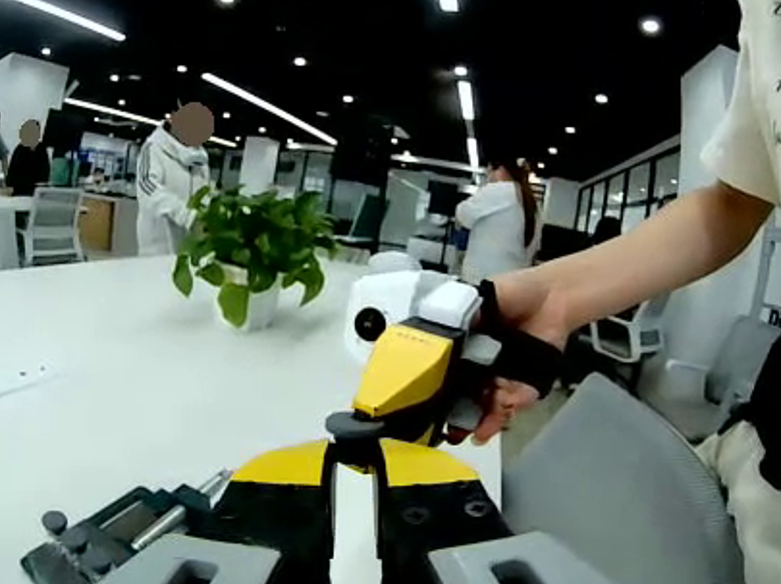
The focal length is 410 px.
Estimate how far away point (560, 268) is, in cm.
25.8
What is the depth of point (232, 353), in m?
0.680
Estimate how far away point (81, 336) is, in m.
0.592
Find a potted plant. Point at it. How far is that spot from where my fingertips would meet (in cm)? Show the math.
Where the fingertips would meet: pixel (358, 456), depth ~ 11.6 cm
Potted plant: pixel (255, 245), depth ~ 76.9 cm
Ahead = object depth - fingertip depth = 76.9 - 11.6 = 65.3 cm
Right of the fingertips ~ -18.0 cm
Down from the fingertips ~ -9.7 cm
Straight-line distance = sqrt(ahead**2 + right**2 + down**2) = sqrt(65.3**2 + (-18.0)**2 + (-9.7)**2) = 68.4 cm
